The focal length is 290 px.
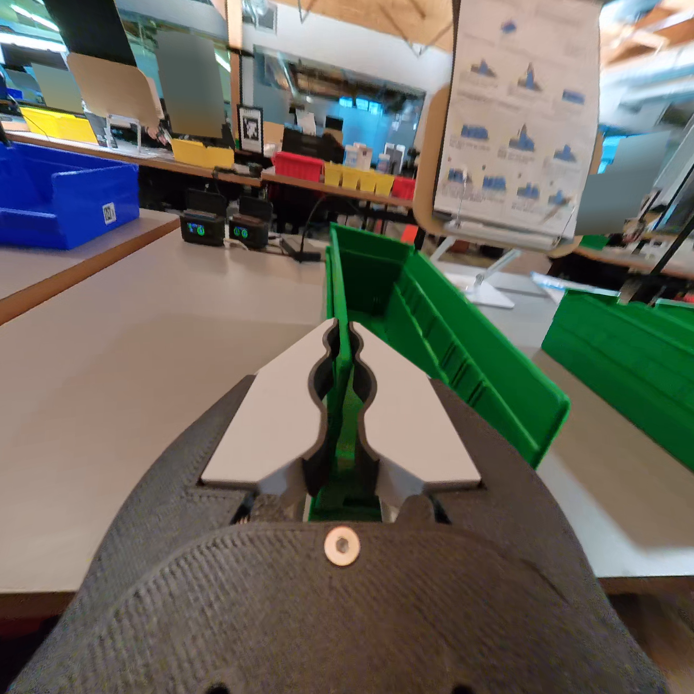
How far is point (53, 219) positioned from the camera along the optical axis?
405 millimetres

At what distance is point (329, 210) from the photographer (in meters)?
2.097

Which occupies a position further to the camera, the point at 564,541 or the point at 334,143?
the point at 334,143

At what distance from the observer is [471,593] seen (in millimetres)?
45

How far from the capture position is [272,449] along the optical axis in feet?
0.233

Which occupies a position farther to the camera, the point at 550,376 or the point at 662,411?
the point at 550,376

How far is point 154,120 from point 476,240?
1860mm

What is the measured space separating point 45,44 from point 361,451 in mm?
2321

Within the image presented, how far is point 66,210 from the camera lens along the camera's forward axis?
42.2 cm

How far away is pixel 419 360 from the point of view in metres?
0.261

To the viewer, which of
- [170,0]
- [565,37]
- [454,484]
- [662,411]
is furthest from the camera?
[170,0]

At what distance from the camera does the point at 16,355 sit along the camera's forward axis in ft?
0.857

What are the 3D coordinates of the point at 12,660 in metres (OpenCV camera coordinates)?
(-0.217, 0.202, 0.189)

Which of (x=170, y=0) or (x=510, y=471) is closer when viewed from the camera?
(x=510, y=471)

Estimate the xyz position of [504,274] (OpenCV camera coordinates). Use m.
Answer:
(0.468, -0.215, 0.866)

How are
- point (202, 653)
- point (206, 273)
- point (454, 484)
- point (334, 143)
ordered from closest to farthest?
1. point (202, 653)
2. point (454, 484)
3. point (206, 273)
4. point (334, 143)

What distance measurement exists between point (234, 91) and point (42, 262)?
6337 mm

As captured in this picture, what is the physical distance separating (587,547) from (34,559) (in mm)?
343

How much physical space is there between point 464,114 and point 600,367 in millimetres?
450

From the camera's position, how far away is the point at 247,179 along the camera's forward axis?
1596mm

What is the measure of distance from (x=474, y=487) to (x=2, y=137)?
237.9 centimetres

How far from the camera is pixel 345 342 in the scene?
0.130m

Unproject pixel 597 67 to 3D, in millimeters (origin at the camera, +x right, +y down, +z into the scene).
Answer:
(454, -506, 530)
